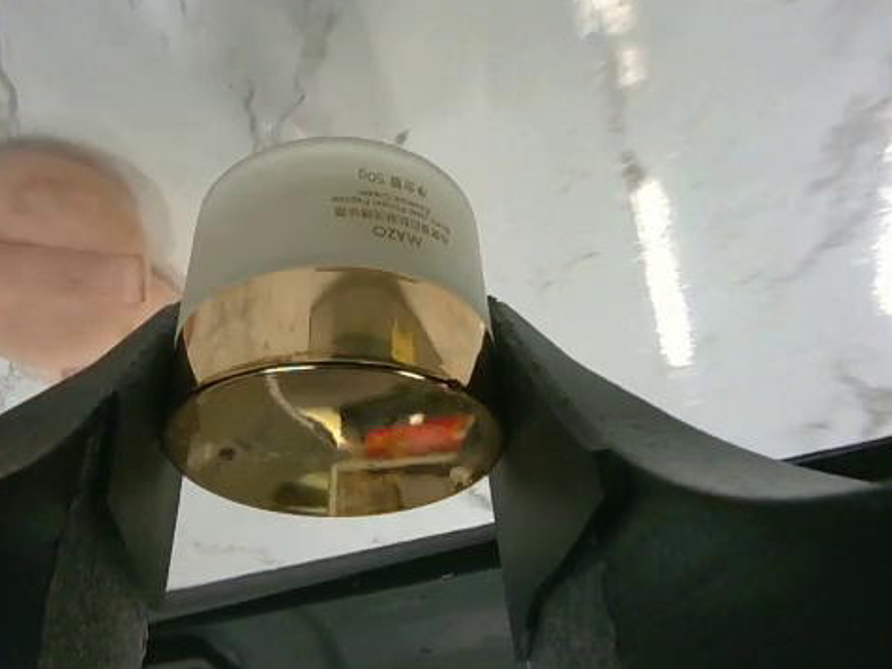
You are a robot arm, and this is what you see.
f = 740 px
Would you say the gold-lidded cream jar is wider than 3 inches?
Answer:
no
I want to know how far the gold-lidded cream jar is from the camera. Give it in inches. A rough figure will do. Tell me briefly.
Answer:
Looks like 4 inches.
